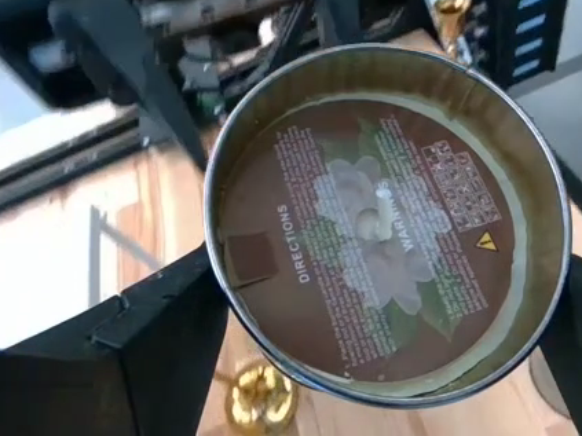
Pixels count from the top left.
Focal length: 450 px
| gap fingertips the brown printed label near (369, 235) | 0.5 inches |
